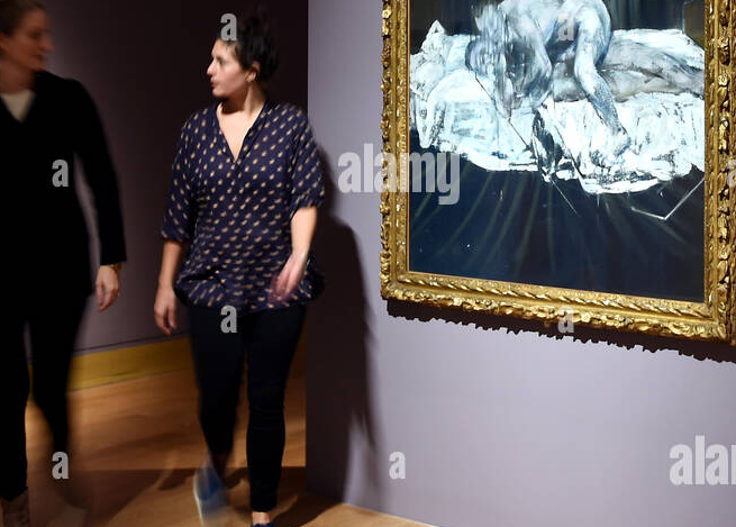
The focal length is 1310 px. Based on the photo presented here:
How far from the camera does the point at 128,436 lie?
6619 millimetres

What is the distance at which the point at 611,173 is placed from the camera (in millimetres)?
4401

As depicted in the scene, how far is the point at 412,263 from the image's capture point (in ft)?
16.5

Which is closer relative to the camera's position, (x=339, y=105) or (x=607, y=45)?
(x=607, y=45)

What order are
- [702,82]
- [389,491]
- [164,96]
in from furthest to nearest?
[164,96] > [389,491] > [702,82]

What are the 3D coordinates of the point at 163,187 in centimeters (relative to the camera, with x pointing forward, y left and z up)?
(848, 132, 49)

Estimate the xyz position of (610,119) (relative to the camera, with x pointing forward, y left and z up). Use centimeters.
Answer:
(439, -82, 48)

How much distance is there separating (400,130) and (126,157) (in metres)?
3.59

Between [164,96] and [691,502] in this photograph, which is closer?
[691,502]

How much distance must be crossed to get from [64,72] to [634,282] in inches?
178

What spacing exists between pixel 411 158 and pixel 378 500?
138 cm

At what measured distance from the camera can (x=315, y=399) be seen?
5.45 metres

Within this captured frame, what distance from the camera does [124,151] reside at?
8194 millimetres

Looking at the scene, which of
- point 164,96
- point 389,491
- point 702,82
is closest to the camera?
point 702,82

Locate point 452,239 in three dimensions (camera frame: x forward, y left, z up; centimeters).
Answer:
(490, -32, 9)

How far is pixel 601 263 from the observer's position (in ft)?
14.6

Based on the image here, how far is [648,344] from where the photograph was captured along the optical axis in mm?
4359

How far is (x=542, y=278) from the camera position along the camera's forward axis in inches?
183

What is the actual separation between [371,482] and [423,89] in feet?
5.21

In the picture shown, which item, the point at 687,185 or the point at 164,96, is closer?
the point at 687,185

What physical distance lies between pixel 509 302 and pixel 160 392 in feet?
11.5

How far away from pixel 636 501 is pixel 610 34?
62.1 inches

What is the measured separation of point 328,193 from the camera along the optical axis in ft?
17.5
